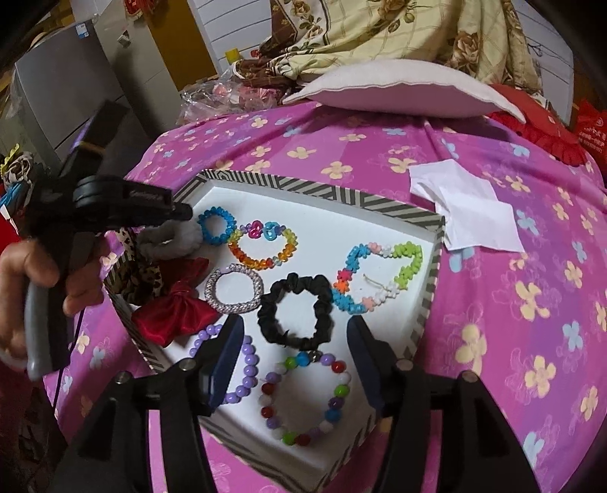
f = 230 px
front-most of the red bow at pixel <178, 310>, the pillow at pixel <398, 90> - the red bow
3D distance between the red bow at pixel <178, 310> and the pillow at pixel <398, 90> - 41.9 centimeters
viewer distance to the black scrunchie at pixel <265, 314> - 18.4 centimeters
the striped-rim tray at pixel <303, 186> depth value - 23.7 centimeters
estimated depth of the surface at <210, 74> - 88.3 centimeters
